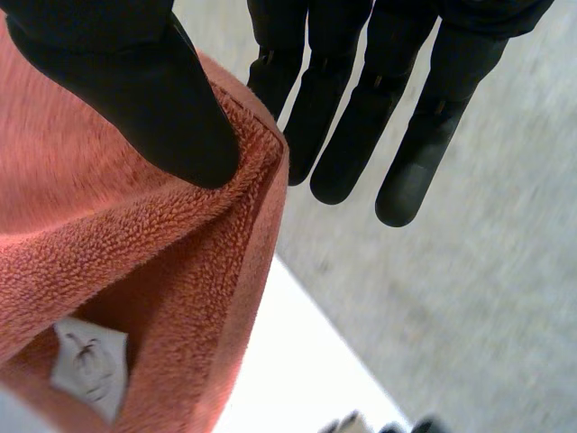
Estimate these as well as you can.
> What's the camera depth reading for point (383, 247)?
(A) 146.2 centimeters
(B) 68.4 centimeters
(B)
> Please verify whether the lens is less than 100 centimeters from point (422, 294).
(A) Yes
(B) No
(A)
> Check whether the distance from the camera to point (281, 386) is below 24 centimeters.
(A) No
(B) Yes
(A)
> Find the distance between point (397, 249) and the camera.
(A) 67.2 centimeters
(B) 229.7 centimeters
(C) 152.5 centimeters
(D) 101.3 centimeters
(A)
